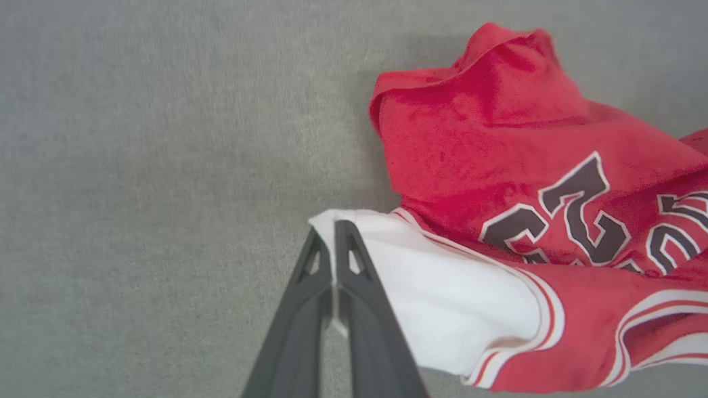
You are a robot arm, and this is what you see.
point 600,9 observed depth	30.7 centimetres
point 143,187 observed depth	22.2 centimetres
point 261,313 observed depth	23.5 centimetres
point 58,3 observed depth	22.6 centimetres
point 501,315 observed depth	15.7 centimetres
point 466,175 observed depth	21.6 centimetres
